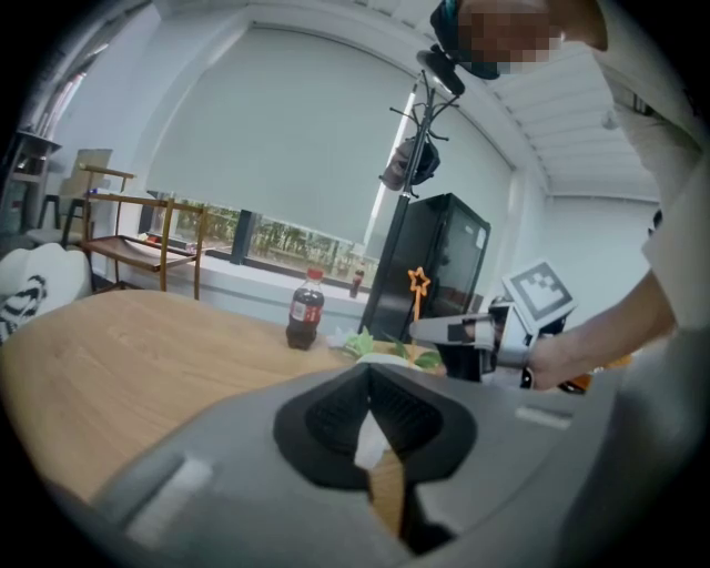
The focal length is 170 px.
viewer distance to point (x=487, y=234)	755mm.
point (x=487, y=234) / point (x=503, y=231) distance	1468mm.
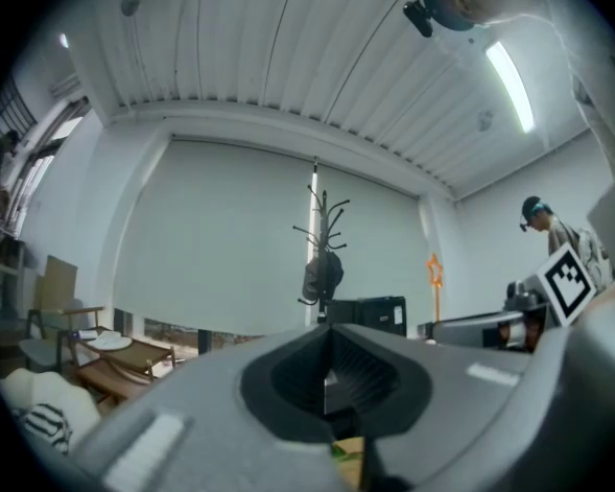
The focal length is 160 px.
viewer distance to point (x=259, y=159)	1474mm.
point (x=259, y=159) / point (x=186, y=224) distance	929mm.
